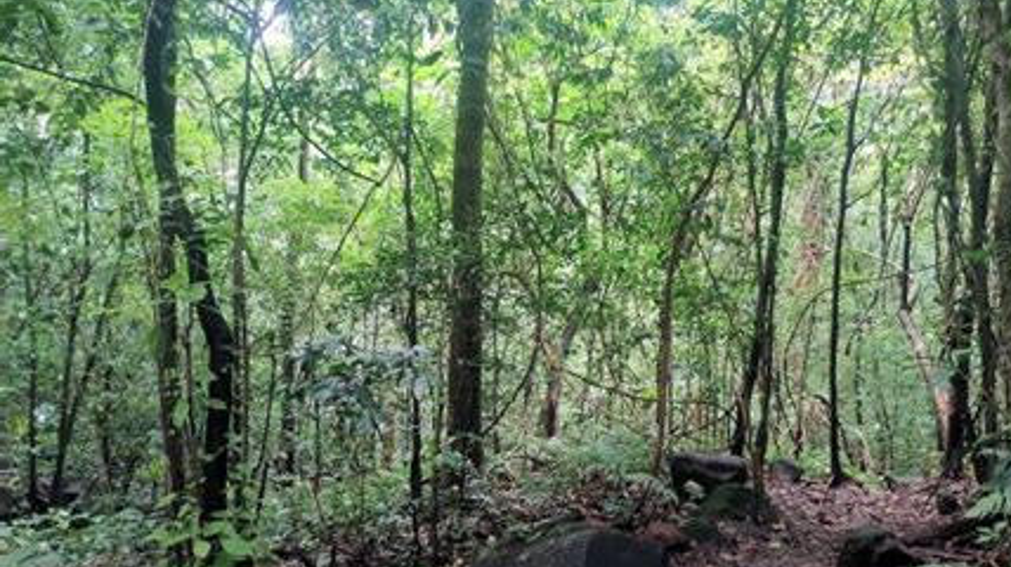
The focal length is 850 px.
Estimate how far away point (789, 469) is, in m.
9.20
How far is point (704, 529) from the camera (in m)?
6.05
